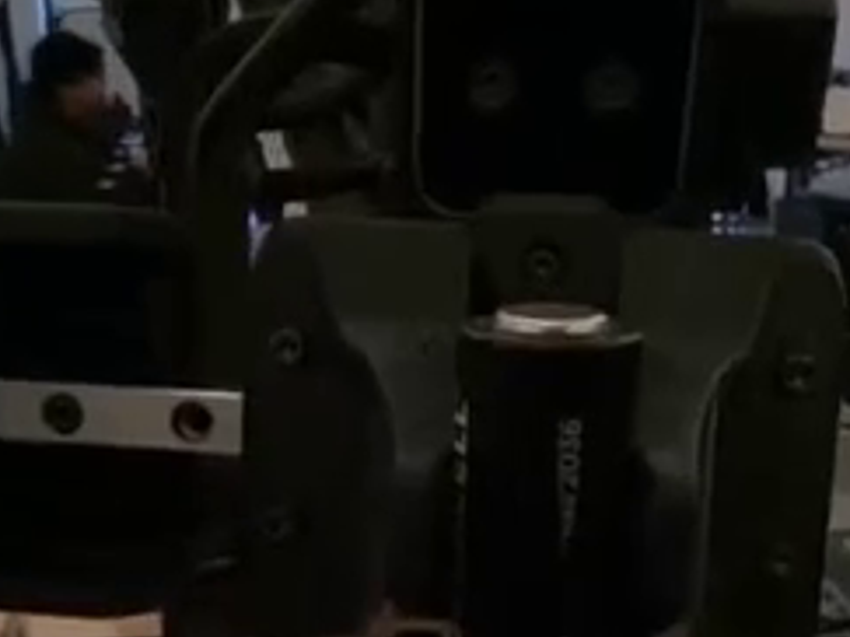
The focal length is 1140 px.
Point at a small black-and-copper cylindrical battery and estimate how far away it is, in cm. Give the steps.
Location: (547, 358)
Endpoints: (461, 600), (626, 603)
Apparent span = √((626 - 461)² + (603 - 600)²) = 165 px
Real span ≈ 1.3 cm
Distance = focal length · real span / apparent span = 1140 · 1.3 / 165 = 9.0 cm
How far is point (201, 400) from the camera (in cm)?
17.3
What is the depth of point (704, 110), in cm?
17.8
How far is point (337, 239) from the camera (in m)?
0.152
